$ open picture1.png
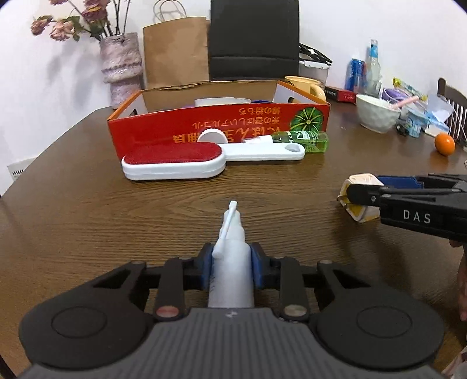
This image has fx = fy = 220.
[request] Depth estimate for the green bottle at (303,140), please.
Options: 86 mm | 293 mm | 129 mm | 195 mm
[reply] 293 mm
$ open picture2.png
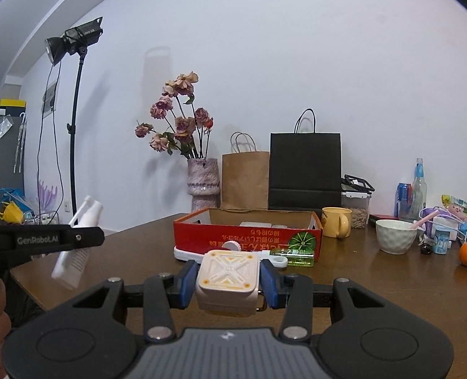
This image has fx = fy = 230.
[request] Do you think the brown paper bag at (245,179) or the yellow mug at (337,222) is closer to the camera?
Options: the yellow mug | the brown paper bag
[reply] the yellow mug
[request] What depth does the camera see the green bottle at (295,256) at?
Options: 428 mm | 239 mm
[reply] 428 mm
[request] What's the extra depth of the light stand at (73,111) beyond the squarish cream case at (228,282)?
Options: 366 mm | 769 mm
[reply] 769 mm
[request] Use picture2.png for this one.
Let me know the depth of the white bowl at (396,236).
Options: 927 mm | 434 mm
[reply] 434 mm
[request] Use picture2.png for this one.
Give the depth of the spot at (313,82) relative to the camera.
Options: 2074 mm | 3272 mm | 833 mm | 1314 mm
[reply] 833 mm
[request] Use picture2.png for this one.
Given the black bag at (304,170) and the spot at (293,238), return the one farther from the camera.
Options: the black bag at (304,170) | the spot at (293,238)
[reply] the black bag at (304,170)
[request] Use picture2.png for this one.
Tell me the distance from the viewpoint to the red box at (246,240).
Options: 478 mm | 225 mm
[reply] 478 mm
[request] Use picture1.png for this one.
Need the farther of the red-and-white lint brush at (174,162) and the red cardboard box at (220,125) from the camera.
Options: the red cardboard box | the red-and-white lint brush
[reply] the red cardboard box
